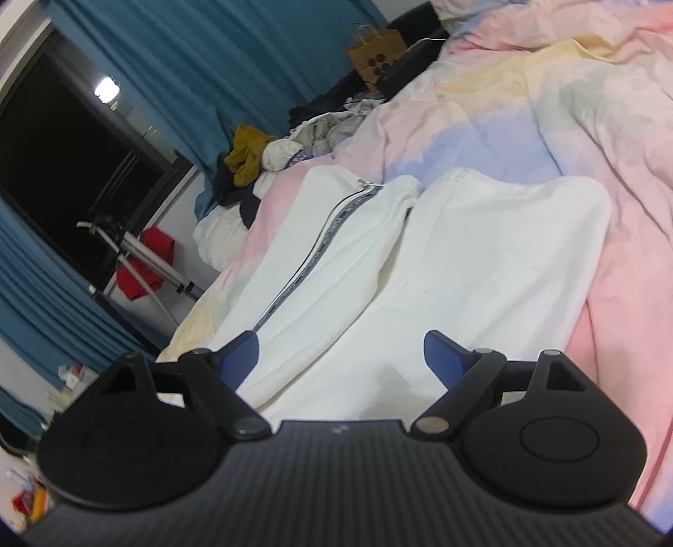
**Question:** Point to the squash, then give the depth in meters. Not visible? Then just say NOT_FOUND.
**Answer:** NOT_FOUND

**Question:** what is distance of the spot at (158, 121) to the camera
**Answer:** 1.26 m.

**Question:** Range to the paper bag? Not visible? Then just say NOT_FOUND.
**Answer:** 1.41 m.

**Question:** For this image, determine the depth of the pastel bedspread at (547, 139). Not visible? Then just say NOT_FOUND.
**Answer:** 0.34 m.

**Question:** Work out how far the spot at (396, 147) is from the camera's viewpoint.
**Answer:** 0.55 m.

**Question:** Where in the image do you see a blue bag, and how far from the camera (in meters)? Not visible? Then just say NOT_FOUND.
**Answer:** NOT_FOUND

